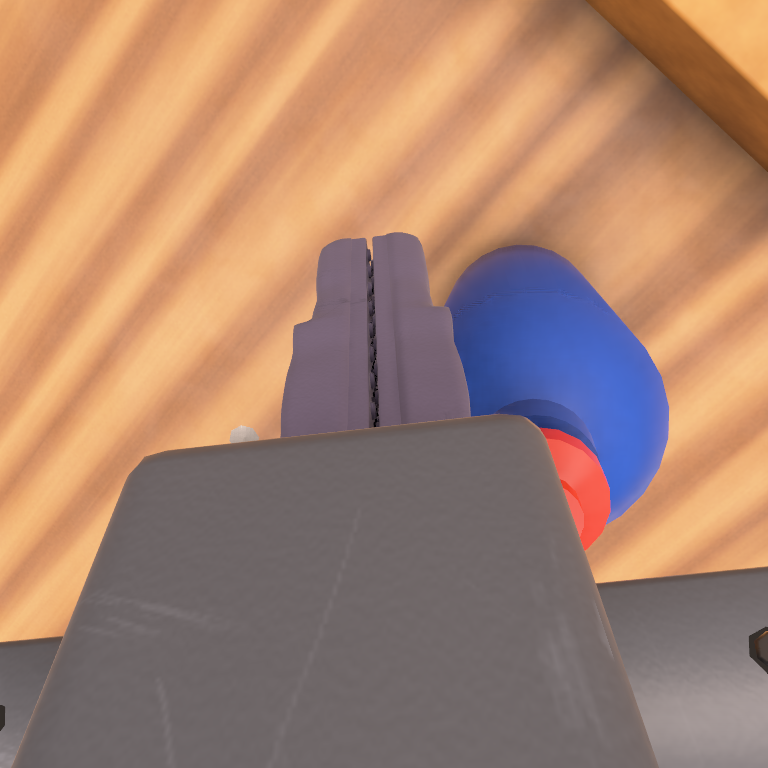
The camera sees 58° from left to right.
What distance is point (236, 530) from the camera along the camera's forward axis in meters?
0.044

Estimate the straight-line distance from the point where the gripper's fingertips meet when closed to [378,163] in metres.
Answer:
0.173

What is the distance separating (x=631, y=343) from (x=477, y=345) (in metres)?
0.038

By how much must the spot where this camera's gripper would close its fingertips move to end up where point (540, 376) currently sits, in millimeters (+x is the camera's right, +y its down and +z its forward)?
(39, 26, -4)

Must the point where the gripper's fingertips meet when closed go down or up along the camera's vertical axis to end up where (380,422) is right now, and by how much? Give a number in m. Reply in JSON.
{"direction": "down", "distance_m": 0.033}

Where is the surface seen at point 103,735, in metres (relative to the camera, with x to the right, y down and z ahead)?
(-0.014, 0.017, 0.034)

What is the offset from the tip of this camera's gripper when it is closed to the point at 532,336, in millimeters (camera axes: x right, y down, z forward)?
(38, 16, 2)

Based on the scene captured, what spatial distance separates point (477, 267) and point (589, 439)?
0.478 feet

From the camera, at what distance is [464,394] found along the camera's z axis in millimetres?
107

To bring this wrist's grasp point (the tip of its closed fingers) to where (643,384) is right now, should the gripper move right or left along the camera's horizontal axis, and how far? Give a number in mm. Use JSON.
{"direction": "right", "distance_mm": 66}

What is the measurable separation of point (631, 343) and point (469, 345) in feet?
0.132

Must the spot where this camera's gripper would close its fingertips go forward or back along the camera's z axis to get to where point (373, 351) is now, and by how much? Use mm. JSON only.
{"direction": "back", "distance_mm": 42}

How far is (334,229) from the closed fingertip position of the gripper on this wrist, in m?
0.176

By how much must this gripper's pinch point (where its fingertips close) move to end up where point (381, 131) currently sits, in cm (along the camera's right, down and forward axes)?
(0.1, -8.8, 15.2)

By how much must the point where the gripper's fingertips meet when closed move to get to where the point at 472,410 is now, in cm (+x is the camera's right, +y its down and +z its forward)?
(2.4, 3.4, 0.1)

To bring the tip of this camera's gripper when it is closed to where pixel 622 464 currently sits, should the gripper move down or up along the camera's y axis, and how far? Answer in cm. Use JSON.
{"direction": "down", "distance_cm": 4.7}

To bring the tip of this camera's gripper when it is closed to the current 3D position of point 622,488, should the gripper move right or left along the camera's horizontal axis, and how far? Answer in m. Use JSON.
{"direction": "right", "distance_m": 0.062}

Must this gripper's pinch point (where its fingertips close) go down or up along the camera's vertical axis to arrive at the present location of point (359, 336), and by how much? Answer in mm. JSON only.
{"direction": "down", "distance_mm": 19}

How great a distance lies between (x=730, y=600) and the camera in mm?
61

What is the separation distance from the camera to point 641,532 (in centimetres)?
35.1
